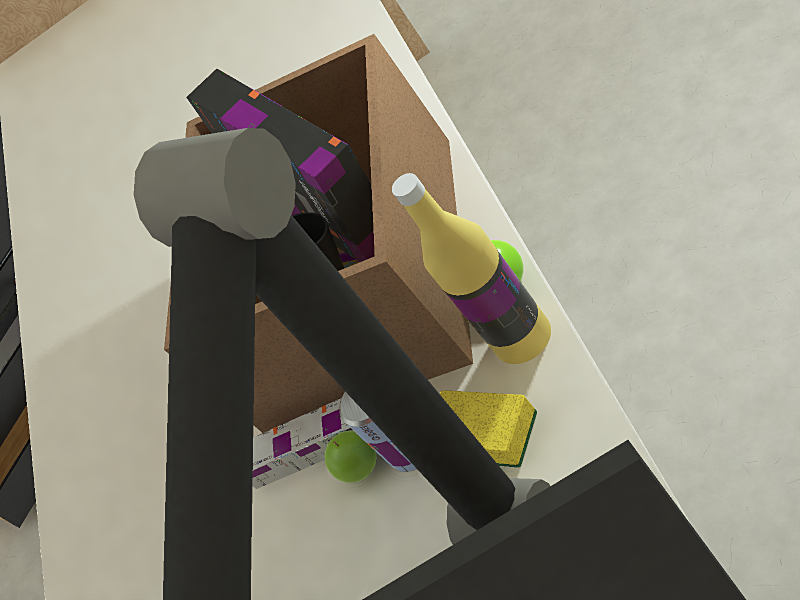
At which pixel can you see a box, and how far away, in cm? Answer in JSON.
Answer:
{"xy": [309, 152], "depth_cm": 137.9}

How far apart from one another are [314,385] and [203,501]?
0.678m

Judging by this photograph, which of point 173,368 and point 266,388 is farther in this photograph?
point 266,388

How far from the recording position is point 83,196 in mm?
2106

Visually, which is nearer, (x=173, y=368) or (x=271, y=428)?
(x=173, y=368)

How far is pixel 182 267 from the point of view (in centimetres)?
82.2

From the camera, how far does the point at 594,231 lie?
7.549ft

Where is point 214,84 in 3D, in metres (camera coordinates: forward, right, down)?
(1.513, -0.236, -0.275)

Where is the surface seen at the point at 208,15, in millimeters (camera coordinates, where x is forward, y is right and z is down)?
(2251, -363, -539)

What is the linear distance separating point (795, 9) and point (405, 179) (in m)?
1.454

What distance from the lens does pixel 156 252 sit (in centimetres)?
190.3

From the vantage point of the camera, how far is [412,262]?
1.377 m

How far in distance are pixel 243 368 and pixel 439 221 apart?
0.482 m

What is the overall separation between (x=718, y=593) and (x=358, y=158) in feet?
2.853

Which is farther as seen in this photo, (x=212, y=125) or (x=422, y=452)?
(x=212, y=125)

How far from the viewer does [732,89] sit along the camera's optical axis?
233.3cm

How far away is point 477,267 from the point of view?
1.287 m

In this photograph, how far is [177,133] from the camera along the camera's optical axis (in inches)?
81.55
